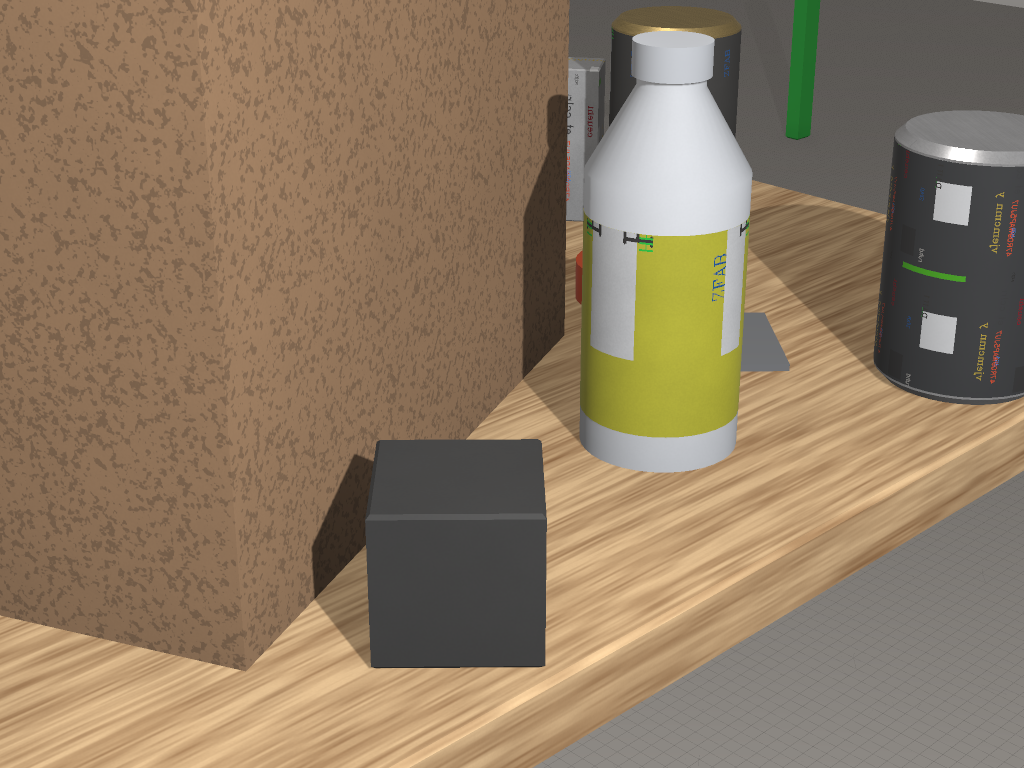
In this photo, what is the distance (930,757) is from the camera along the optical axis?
5.328 feet

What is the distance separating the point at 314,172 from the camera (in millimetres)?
509

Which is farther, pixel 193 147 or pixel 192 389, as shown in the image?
pixel 192 389

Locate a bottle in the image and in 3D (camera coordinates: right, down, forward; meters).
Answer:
(664,268), at (0.056, -0.042, 0.607)

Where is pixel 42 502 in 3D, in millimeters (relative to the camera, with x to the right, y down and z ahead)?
(-147, 37, 519)

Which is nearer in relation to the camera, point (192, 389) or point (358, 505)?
point (192, 389)

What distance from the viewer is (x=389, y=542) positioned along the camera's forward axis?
1.630 ft

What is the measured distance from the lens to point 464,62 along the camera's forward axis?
61.0cm

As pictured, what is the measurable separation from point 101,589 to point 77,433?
0.05 metres

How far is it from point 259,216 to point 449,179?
0.14 meters

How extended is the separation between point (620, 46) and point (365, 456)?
33.9 cm

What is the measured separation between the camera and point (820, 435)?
2.204 ft

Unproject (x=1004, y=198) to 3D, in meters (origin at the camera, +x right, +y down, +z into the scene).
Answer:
(0.196, -0.074, 0.659)

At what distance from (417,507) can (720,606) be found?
0.415 ft

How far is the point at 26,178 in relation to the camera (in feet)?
1.55

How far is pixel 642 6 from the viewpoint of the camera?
515.3cm

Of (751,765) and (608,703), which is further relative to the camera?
(751,765)

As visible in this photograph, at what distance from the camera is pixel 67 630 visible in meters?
0.54
